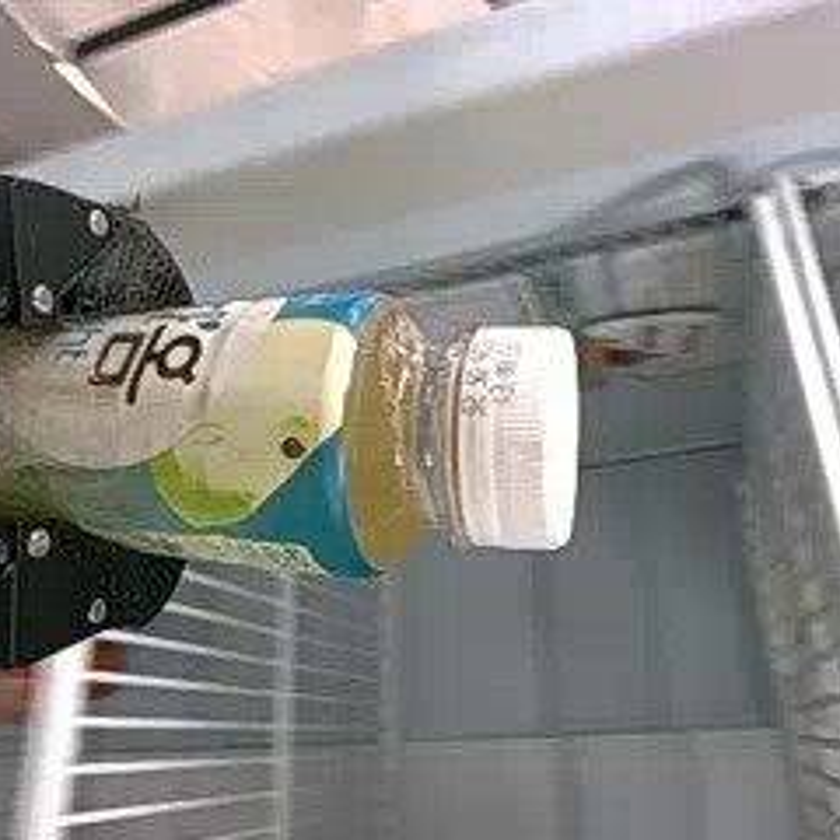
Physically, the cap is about 39 mm in length.
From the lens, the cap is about 127 mm away.
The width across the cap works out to 22 mm.
